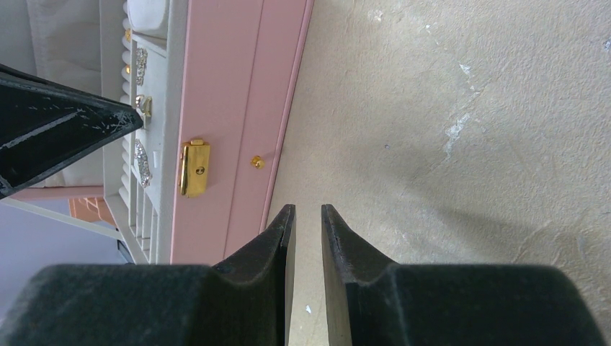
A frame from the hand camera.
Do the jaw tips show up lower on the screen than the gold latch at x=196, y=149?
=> yes
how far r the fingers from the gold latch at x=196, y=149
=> 8.0 centimeters
